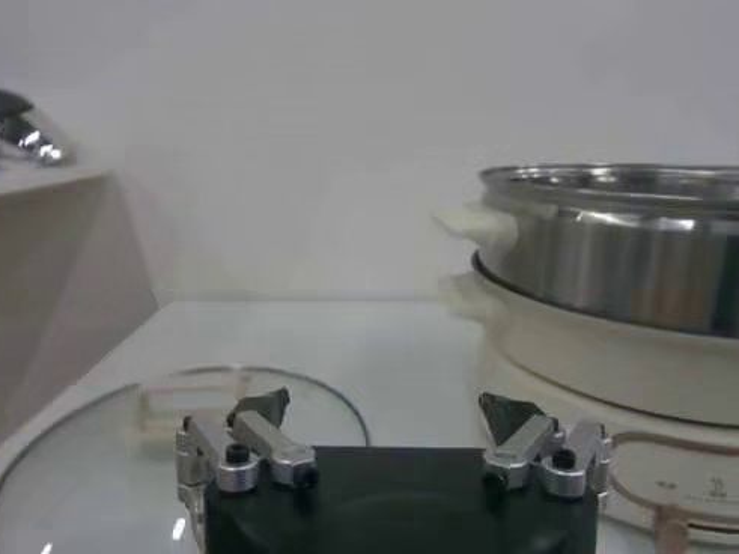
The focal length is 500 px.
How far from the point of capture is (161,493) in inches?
14.64

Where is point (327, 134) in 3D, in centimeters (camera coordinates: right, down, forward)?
(-5.8, -19.5, 68.2)

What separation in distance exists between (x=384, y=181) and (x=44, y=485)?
514 millimetres

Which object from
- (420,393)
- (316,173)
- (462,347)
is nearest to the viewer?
(420,393)

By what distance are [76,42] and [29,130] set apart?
0.131 m

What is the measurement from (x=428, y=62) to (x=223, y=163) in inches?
12.25

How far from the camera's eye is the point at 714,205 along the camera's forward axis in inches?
10.00

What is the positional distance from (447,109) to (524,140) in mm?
114

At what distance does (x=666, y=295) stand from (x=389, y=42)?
1.680ft

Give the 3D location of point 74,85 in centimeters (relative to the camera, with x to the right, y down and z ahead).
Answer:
(-40.1, -26.0, 66.5)

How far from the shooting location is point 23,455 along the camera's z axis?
414 mm

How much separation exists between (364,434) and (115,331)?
0.512 metres

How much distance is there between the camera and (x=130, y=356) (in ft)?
1.969

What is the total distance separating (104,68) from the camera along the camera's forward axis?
0.660 m

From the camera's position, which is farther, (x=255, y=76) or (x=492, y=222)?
(x=255, y=76)

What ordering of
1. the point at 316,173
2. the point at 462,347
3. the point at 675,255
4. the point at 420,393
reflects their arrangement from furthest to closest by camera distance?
the point at 316,173 > the point at 462,347 > the point at 420,393 > the point at 675,255

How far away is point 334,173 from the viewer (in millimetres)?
697

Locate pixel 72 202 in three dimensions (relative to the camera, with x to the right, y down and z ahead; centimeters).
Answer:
(-42.8, -10.7, 70.8)

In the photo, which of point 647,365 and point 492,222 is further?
point 492,222

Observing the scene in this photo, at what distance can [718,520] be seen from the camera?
291 mm

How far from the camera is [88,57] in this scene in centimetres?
65.6

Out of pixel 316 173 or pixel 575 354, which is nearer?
pixel 575 354

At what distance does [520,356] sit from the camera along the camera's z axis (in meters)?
0.349
